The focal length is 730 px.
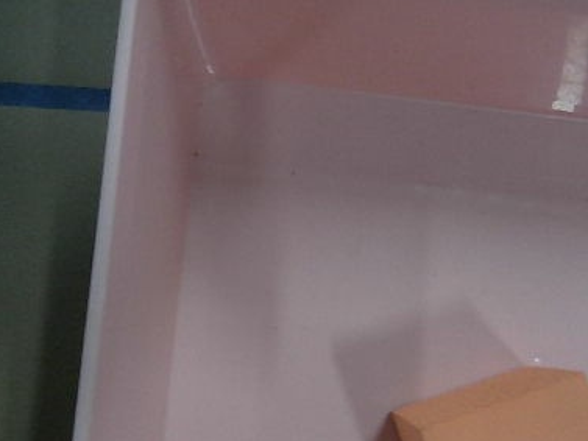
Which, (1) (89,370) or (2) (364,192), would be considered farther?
(2) (364,192)

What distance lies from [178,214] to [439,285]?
0.367 feet

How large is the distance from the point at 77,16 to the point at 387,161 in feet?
0.479

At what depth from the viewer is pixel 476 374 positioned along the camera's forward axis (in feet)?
0.979

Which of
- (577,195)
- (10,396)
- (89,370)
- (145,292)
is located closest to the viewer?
(89,370)

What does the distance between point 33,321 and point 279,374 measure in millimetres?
103

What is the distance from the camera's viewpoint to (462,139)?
31.6 centimetres

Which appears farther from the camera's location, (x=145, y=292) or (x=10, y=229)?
(x=10, y=229)

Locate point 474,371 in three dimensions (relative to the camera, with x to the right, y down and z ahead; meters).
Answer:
(0.076, 0.063, 0.299)

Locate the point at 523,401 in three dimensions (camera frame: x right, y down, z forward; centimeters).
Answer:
(7.7, 6.1, 23.8)

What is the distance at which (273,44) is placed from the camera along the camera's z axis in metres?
0.285

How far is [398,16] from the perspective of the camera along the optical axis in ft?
0.838

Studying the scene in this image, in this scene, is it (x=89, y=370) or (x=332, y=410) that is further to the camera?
(x=332, y=410)

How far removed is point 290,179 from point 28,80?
11.8 cm

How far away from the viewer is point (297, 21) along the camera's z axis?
265mm

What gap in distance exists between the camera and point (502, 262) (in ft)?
1.007

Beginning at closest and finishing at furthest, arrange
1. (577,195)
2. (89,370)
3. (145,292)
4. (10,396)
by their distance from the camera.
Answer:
(89,370), (145,292), (10,396), (577,195)

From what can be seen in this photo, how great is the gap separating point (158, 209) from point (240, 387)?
3.37 inches

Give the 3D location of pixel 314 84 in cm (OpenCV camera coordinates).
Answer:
(0.9, -5.8, 31.6)

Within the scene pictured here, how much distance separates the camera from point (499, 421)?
0.237 m

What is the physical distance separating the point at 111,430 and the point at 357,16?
0.526ft

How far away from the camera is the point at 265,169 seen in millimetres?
310

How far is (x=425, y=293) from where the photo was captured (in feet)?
0.996
